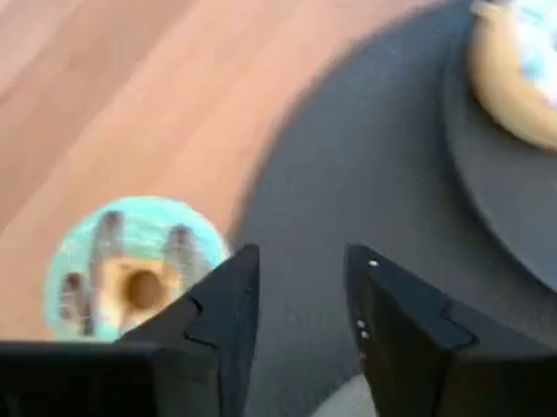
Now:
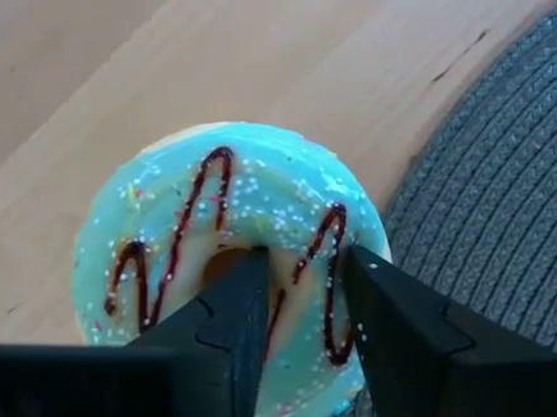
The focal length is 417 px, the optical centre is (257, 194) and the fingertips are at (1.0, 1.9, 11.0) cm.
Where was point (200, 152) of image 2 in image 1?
[98, 217]
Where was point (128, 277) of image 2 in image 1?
[73, 294]
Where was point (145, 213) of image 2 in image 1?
[73, 256]
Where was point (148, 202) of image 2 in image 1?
[73, 249]
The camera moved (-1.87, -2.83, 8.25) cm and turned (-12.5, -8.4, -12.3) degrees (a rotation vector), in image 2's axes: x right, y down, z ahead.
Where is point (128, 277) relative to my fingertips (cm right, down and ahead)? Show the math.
Match in image 1: (73, 294)
Lens distortion: small
With the camera's turn undone = (73, 294) rotated by (12.5, 8.4, 12.3) degrees = (138, 167)
Shift in y = 167 - 277 = -110 px
Pixels from centre = 167 - 194 = -27 px
Depth = (focal length * move down - pixels from centre * move ahead) / shift = (417 * (-2.83) - (-27) * 8.25) / (-110) = (-1180.11 - (-222.75)) / (-110) = -957.36 / (-110) = 8.7 cm
Right of the camera = (x - centre x) * depth / focal length = (128 - 257) * 8.7 / 417 = -2.7 cm
Down from the camera = (y - centre y) * depth / focal length = (277 - 194) * 8.7 / 417 = 1.7 cm
From the fingertips = (right, down, depth) - fingertips = (-2.7, 1.7, 8.7) - (1.0, 1.9, 11.0) = (-3.7, -0.2, -2.3) cm
Between the fingers? maybe
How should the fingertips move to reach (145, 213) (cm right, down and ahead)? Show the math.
Match in image 1: (73, 256)
Lens distortion: small
With the camera's turn undone = (73, 256) rotated by (12.5, 8.4, 12.3) degrees = (143, 132)
Shift in y = 132 - 213 = -81 px
Pixels from centre = 132 - 194 = -62 px
Depth = (focal length * move down - pixels from centre * move ahead) / shift = (417 * (-2.83) - (-62) * 8.25) / (-81) = (-1180.11 - (-511.5)) / (-81) = -668.61 / (-81) = 8.3 cm
Right of the camera = (x - centre x) * depth / focal length = (145 - 257) * 8.3 / 417 = -2.2 cm
Down from the camera = (y - centre y) * depth / focal length = (213 - 194) * 8.3 / 417 = 0.4 cm
From the fingertips = (right, down, depth) - fingertips = (-2.2, 0.4, 8.3) - (1.0, 1.9, 11.0) = (-3.2, -1.5, -2.7) cm
Between the fingers? no
